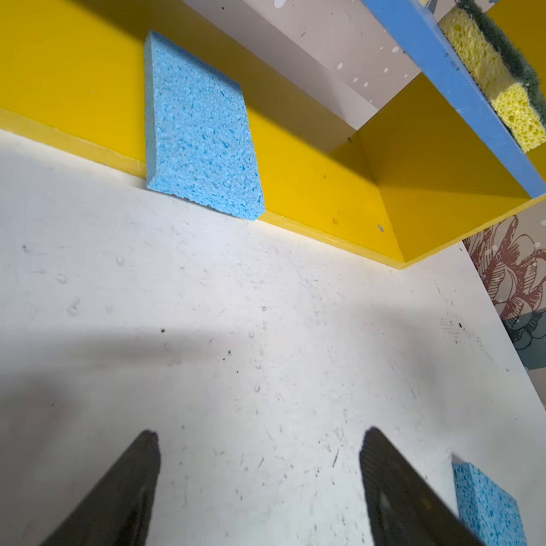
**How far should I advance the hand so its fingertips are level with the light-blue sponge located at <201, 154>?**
13.6 cm

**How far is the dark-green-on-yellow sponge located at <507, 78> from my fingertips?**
24.7 cm

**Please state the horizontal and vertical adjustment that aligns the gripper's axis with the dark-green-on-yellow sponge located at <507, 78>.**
Right by 15.8 cm; up by 10.0 cm

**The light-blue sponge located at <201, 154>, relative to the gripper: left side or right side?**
Left

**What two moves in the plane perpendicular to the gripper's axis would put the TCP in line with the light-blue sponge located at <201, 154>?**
Left by 3.5 cm; up by 6.0 cm

